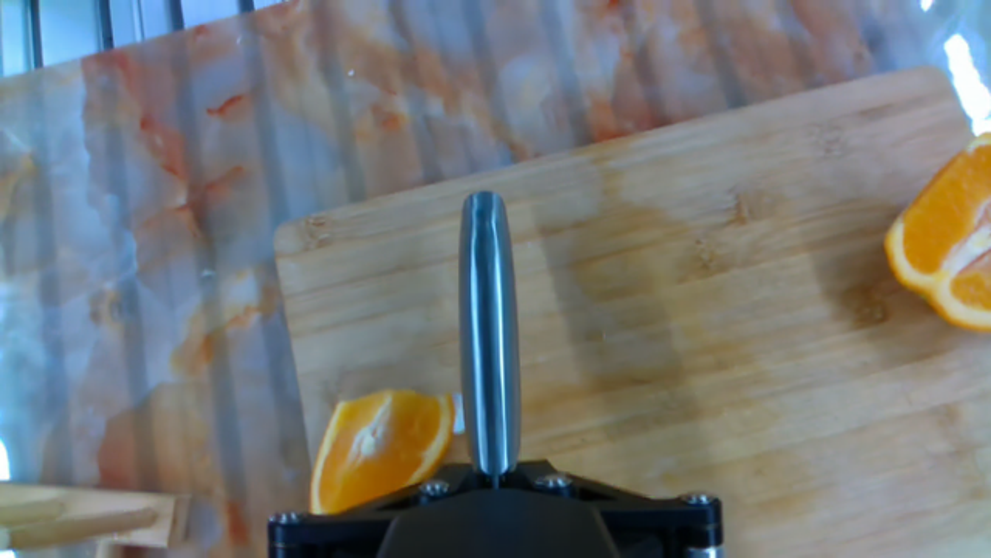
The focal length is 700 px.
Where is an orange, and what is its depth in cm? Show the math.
Position in the image: (387, 439)
Endpoints: (319, 451), (445, 451)
Size in the image = 445 - 319 = 126 px
Real size ≈ 5.1 cm
Distance = focal length · real size / size in the image = 700 · 5.1 / 126 = 28.3 cm
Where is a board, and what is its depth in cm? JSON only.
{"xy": [745, 374], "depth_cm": 31.4}
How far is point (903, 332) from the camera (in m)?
0.31
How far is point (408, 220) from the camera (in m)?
0.34
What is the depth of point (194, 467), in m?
0.33
